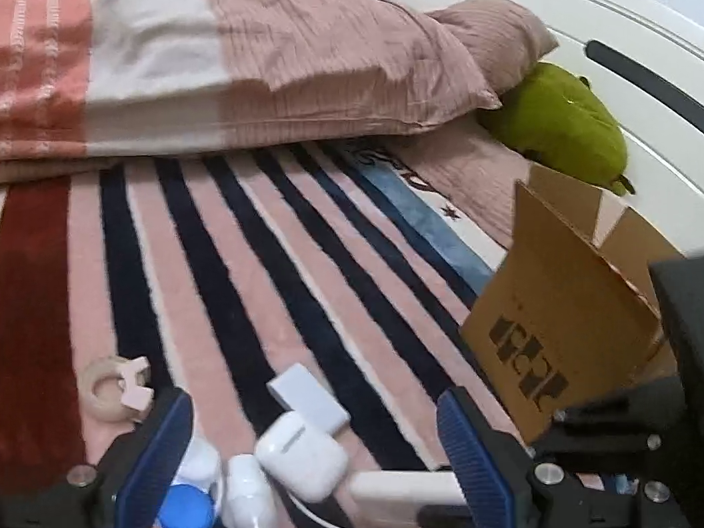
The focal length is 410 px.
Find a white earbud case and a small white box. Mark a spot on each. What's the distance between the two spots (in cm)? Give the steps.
White earbud case: pixel (301, 453), depth ≈ 21.5 cm
Small white box: pixel (308, 397), depth ≈ 25.5 cm
Gap across the image ≈ 2.2 cm
Depth gap = 25.5 - 21.5 = 4.0 cm
Straight-line distance = sqrt(gap across the image^2 + depth gap^2) = sqrt(2.2^2 + 4.0^2) = 4.6 cm
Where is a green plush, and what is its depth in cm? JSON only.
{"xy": [564, 126], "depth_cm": 62.1}
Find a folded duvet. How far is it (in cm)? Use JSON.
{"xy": [84, 53], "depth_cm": 34.1}
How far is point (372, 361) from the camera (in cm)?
31.0
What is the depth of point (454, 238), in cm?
51.7
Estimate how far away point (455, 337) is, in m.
0.36
